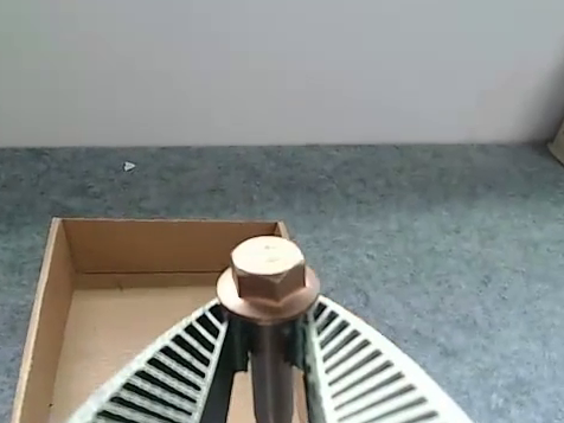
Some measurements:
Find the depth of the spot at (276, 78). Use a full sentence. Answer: The spot at (276, 78) lies at roughly 50.3 cm from the camera.
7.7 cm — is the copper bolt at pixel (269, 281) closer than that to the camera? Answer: no
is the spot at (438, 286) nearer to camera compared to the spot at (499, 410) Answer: no
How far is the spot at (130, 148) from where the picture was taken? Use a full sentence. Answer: From the viewpoint of this photo, the spot at (130, 148) is 49.9 cm away.
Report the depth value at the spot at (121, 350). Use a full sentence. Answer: From the lens, the spot at (121, 350) is about 33.1 cm away.
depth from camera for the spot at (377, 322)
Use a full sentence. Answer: From the viewpoint of this photo, the spot at (377, 322) is 38.7 cm away.
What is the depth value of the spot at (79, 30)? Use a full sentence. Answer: Along the camera's viewing axis, the spot at (79, 30) is 42.6 cm out.
